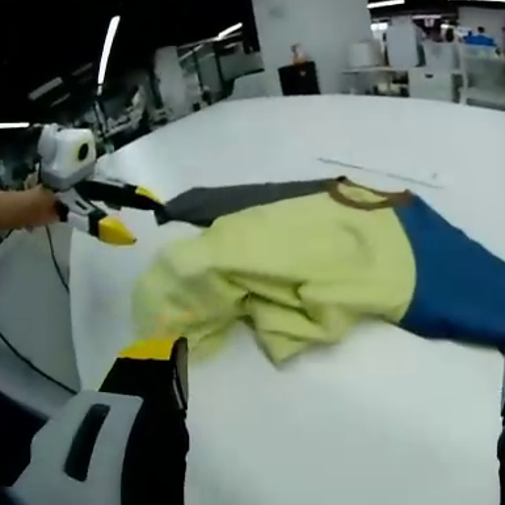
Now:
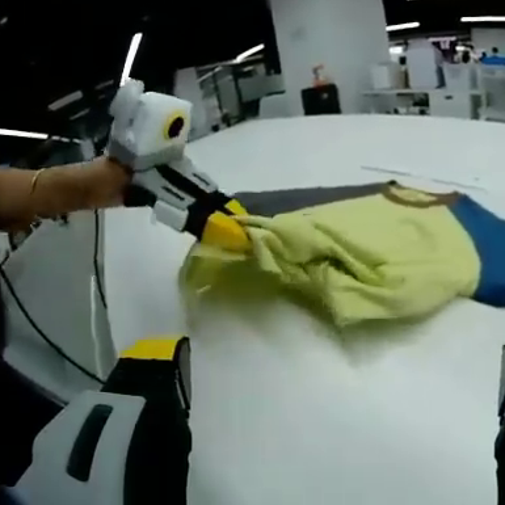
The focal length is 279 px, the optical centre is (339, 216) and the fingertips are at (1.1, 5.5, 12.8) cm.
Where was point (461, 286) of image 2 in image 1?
[389, 310]
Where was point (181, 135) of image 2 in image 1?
[88, 157]
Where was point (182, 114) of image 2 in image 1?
[87, 141]
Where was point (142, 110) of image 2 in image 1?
[59, 144]
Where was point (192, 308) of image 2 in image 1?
[143, 323]
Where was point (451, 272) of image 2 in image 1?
[382, 292]
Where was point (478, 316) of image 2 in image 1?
[407, 347]
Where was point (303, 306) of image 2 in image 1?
[233, 325]
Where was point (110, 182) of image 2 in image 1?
[45, 201]
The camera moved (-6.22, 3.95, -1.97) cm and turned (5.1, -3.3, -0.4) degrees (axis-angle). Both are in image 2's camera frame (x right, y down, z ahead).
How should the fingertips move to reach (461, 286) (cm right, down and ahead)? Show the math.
Match in image 1: (389, 310)
Lens distortion: too large to triangulate
Depth ≈ 25.0 cm
Right of the camera ≈ 12.0 cm
Down from the camera ≈ 6.9 cm
From the fingertips = (right, down, depth) - fingertips = (12.0, 6.9, 25.0) - (1.1, 5.5, 12.8) = (10.9, 1.4, 12.2) cm
Between the fingers? no
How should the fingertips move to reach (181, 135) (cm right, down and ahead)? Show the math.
Match in image 1: (88, 157)
Lens distortion: too large to triangulate
Depth ≈ 23.1 cm
Right of the camera ≈ -15.3 cm
Down from the camera ≈ -7.9 cm
From the fingertips = (right, down, depth) - fingertips = (-15.3, -7.9, 23.1) - (1.1, 5.5, 12.8) = (-16.4, -13.4, 10.3) cm
Between the fingers? no
